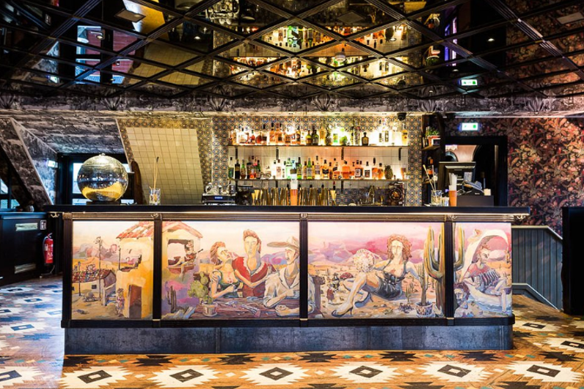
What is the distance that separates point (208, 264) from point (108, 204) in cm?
96

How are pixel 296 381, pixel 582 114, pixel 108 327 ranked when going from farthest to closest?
pixel 582 114 → pixel 108 327 → pixel 296 381

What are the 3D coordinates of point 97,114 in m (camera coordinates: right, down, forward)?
(-3.44, -1.42, 7.61)

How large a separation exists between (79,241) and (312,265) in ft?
6.20

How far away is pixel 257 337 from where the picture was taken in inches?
138

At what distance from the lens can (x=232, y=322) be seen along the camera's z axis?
3.45 meters

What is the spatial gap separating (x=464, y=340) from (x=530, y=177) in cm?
543

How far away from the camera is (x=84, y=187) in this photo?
354cm

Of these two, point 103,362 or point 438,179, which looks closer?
point 103,362

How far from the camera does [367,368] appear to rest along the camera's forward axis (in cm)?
314

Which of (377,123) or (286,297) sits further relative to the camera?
(377,123)

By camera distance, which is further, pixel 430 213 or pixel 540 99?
pixel 540 99

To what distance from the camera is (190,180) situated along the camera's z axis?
8172 mm

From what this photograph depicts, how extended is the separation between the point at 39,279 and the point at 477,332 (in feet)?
25.4

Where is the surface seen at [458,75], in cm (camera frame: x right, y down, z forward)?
(255, -181, 650)

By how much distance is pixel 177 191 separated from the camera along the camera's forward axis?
829cm

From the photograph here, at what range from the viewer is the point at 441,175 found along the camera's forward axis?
6.03 metres

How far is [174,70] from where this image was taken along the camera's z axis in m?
6.18

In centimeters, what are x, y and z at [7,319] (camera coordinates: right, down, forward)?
(-323, 142, 485)

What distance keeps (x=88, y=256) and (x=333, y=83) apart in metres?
5.39

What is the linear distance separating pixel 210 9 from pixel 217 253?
5.37 metres

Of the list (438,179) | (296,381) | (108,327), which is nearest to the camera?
(296,381)

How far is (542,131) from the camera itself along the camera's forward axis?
790cm
